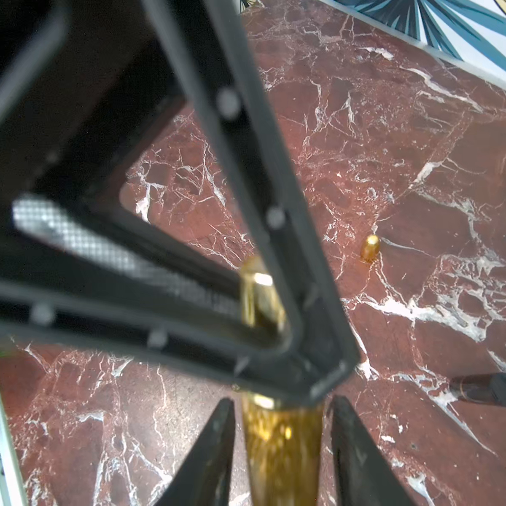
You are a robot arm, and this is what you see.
end effector advance needed to reach the dark cylinder at <497, 388>	7.0 cm
lateral gap from the gripper to the dark cylinder at <497, 388>	Right by 14.4 cm
